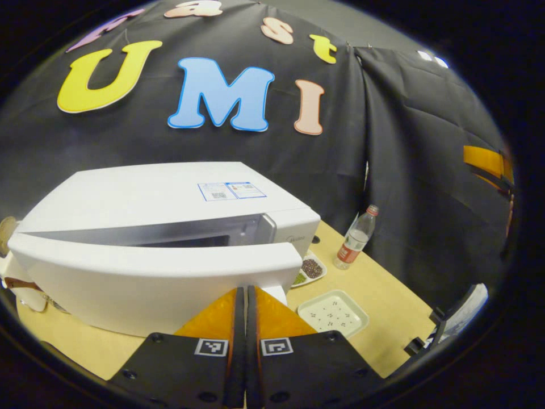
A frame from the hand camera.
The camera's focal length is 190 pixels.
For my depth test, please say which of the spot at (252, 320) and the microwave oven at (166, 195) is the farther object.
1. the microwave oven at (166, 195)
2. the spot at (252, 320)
1. the microwave oven at (166, 195)
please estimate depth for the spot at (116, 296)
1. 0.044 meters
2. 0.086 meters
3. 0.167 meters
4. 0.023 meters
2. 0.086 meters
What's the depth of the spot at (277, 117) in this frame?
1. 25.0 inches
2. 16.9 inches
1. 25.0 inches
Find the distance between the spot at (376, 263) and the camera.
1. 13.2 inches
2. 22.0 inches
2. 22.0 inches
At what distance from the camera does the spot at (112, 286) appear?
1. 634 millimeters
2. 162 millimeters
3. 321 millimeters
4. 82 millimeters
4. 82 millimeters
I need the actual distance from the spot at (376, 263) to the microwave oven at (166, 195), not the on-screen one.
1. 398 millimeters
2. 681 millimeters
2. 681 millimeters
